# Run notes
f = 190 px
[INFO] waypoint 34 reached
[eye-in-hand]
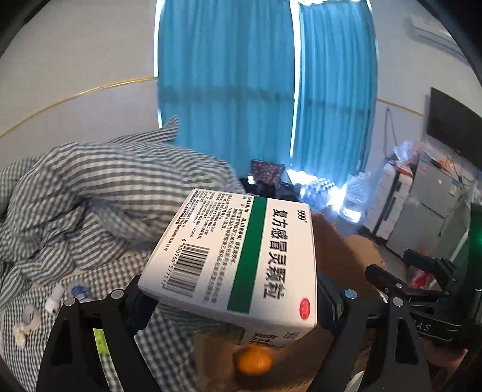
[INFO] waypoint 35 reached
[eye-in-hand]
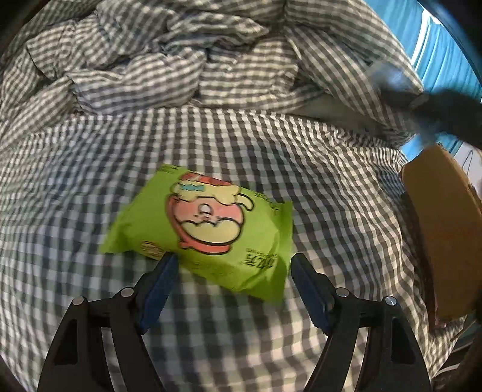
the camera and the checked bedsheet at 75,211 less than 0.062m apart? No
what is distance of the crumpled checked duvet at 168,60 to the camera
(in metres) 0.22m.
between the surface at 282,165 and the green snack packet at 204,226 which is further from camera The surface at 282,165 is the more distant one.
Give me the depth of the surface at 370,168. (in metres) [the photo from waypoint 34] Looks like 1.41m.
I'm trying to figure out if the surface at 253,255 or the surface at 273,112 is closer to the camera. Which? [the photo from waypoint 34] The surface at 253,255 sits closer.
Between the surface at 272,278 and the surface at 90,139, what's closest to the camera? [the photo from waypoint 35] The surface at 272,278 is nearer.
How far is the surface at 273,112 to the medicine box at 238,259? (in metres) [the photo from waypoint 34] 2.05m or so.
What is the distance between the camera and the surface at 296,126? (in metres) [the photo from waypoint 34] Close to 2.03m.
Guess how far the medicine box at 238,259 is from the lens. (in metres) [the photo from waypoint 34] Roughly 0.08m.
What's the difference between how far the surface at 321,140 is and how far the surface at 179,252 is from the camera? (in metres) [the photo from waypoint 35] Roughly 0.19m.
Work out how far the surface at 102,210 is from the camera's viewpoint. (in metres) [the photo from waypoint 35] It's roughly 0.14m from the lens.
